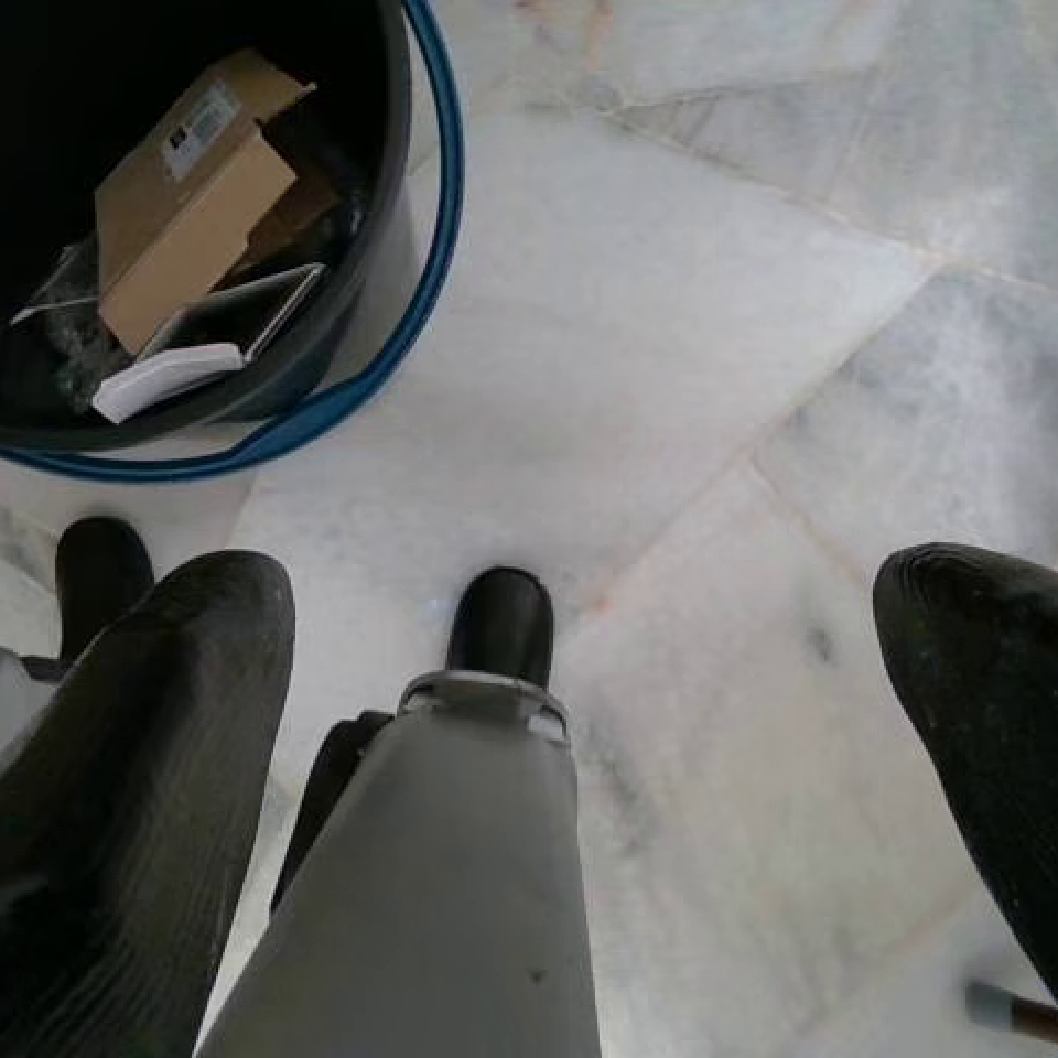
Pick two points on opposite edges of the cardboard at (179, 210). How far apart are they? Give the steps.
Actual span: about 13.5 cm
Edges: (101, 296), (295, 83)
Span in the image = sqrt((295 - 101)^2 + (296 - 83)^2) = 288 px
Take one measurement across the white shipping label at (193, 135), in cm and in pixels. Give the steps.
Actual span: about 4.9 cm
Edges: (167, 166), (231, 93)
Span in the image = sqrt((231 - 167)^2 + (166 - 93)^2) = 97 px
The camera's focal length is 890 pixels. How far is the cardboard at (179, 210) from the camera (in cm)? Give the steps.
Depth = focal length * actual span / span in the image = 890 * 13.5 / 288 = 41.7 cm
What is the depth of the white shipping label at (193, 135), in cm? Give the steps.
Depth = focal length * actual span / span in the image = 890 * 4.9 / 97 = 45.0 cm
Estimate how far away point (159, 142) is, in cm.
49.2
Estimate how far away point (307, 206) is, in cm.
43.5
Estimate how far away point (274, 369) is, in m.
0.379
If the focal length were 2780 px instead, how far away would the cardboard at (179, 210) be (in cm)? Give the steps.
Depth = focal length * actual span / span in the image = 2780 * 13.5 / 288 = 130.3 cm
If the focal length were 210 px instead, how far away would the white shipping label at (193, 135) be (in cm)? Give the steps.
Depth = focal length * actual span / span in the image = 210 * 4.9 / 97 = 10.6 cm
